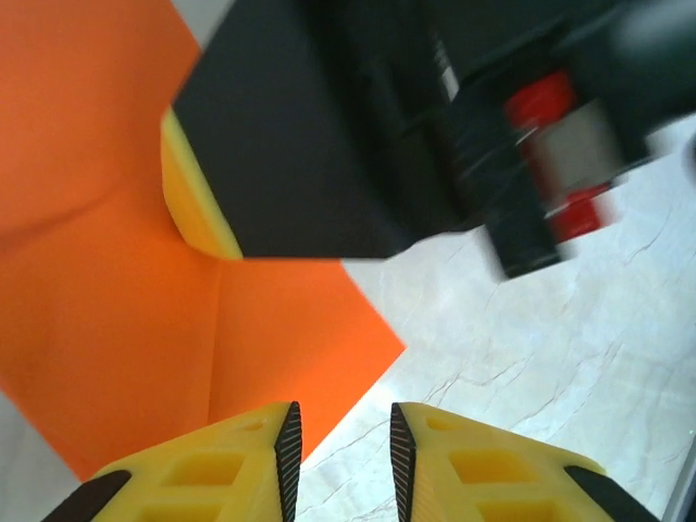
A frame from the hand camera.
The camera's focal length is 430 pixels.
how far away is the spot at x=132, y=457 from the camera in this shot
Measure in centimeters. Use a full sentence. The spot at x=132, y=457 appears at a camera distance of 6.6 centimeters.
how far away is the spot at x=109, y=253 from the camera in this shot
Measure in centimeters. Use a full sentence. The spot at x=109, y=253 appears at a camera distance of 11.4 centimeters.
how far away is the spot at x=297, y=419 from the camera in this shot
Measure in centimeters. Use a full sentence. The spot at x=297, y=419 appears at a camera distance of 9.1 centimeters.
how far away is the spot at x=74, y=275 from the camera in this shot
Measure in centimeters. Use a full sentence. The spot at x=74, y=275 appears at a camera distance of 11.0 centimeters.
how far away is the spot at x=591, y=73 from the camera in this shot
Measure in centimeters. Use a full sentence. The spot at x=591, y=73 appears at a camera distance of 4.8 centimeters.
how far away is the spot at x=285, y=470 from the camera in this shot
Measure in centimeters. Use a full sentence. The spot at x=285, y=470 appears at a camera distance of 7.6 centimeters.
